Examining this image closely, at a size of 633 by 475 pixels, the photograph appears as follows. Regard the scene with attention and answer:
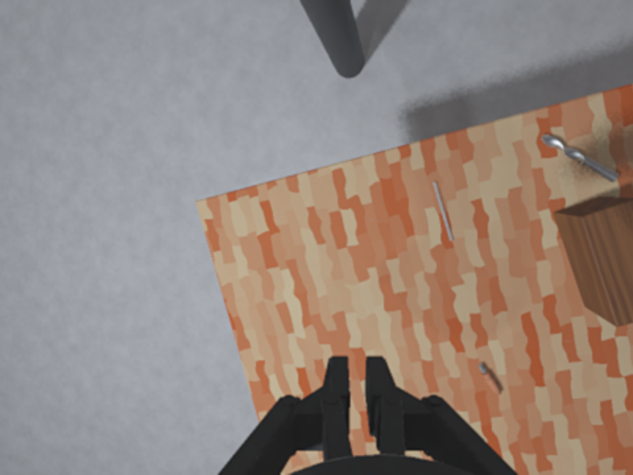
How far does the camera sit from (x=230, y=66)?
3.635 feet

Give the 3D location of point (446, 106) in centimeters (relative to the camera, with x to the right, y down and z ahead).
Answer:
(37.0, -37.0, 98.6)

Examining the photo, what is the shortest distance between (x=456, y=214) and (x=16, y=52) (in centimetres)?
156.8

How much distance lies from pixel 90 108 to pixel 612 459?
152.9 centimetres

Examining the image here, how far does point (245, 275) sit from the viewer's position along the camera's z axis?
44.3 centimetres

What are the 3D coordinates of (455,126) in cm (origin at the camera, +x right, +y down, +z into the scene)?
(39.7, -31.5, 98.7)

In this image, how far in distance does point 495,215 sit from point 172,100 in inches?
43.42

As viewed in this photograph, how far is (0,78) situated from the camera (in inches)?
50.81

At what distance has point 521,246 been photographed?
0.368 meters

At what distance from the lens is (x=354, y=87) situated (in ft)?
3.396

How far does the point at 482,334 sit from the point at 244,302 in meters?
0.282

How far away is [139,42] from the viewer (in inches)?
45.74

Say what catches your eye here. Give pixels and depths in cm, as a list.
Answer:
- block (613,260): 29.8 cm
- plug (489,379): 38.7 cm

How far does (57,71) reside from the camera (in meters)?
1.240

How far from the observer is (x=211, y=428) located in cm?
130.9
